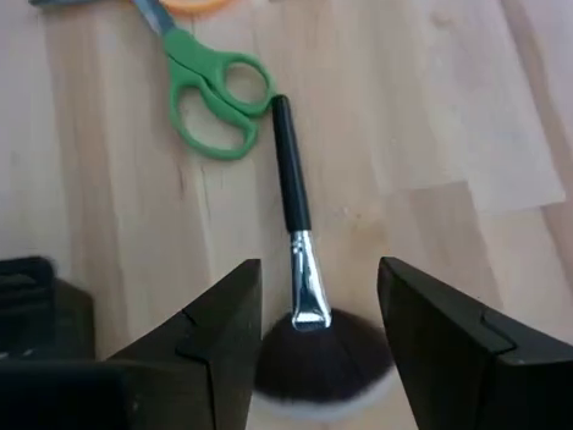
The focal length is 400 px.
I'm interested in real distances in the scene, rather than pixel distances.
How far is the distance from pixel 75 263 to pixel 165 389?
18.6cm

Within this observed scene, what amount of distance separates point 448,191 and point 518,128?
0.048 m

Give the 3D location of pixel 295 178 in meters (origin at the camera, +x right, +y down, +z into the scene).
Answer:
(0.004, -0.018, 0.194)

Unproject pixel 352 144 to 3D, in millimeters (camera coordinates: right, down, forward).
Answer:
(33, -36, 202)

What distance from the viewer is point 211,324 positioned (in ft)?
0.230

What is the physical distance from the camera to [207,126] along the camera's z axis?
21.0 cm

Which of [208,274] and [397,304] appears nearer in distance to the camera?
[397,304]

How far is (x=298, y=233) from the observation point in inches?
7.38

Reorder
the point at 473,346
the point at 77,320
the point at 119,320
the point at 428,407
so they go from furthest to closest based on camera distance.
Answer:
the point at 119,320 > the point at 77,320 > the point at 428,407 > the point at 473,346

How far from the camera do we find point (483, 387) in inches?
2.51

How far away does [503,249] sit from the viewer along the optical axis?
0.611ft

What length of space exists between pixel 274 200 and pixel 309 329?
6.4 cm

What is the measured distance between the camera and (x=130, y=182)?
0.688 feet

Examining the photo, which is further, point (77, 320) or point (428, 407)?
point (77, 320)

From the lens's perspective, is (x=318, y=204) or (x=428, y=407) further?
(x=318, y=204)

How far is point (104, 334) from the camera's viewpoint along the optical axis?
197 mm

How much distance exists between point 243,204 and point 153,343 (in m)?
0.141

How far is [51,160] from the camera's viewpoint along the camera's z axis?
0.216 m

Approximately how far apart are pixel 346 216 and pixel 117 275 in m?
0.118

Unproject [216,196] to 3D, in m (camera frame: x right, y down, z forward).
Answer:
(-0.035, -0.010, 0.204)

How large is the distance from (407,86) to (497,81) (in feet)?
0.150

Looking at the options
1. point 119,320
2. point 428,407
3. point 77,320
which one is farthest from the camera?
point 119,320

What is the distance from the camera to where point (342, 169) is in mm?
200
